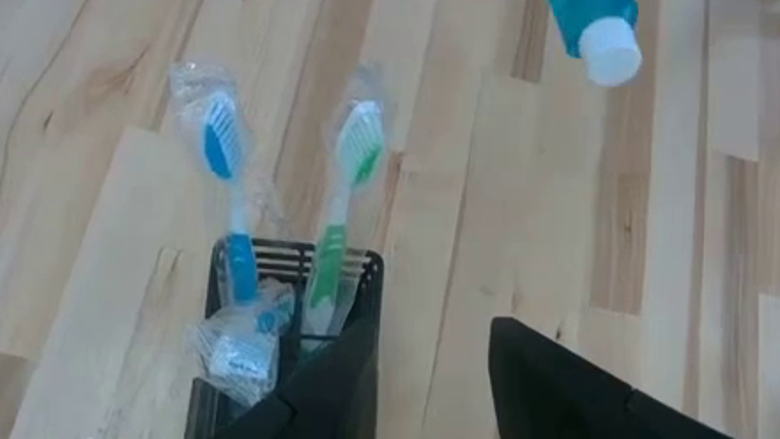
gripper pushed 10 cm where it points... still short of the white cap?
A) No B) Yes
-> B) Yes
gripper pushed 10 cm where it points... still short of the toothbrush near 361,140?
A) No B) Yes
-> A) No
State whether the toothbrush near 361,140 appears left or right of the gripper.
A) left B) right
-> A) left
how about the white cap, up or down from the tool axis in the gripper cam?
A) up B) down
-> A) up
Sideways, where's the white cap compared to the fingertips?
A) right 8.4 cm B) left 8.4 cm
-> A) right 8.4 cm
